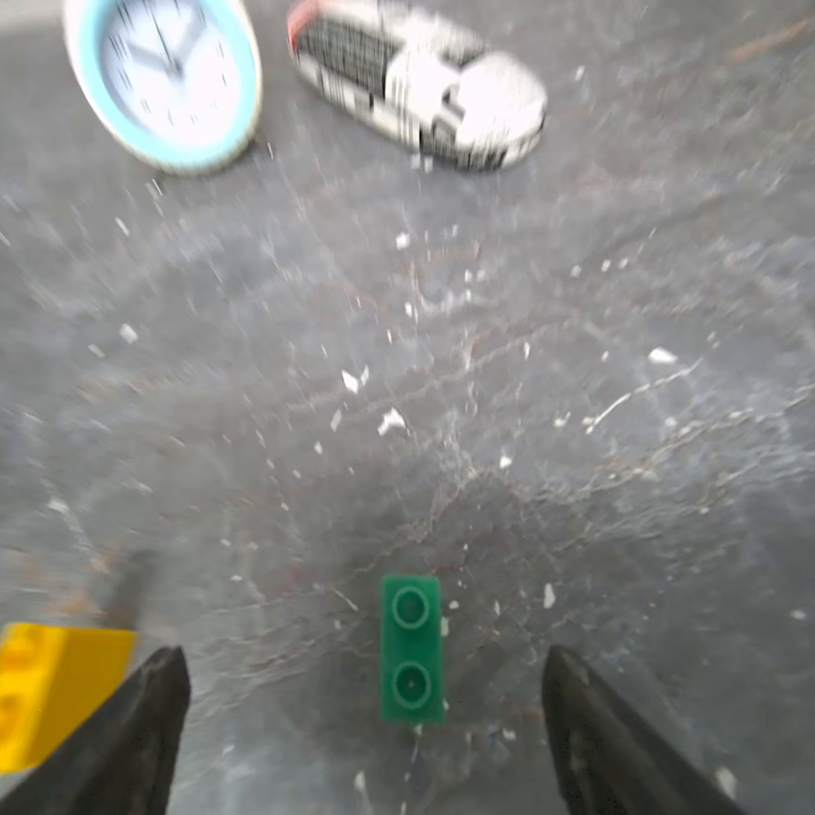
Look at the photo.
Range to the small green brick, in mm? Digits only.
115

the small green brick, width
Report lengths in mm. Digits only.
16

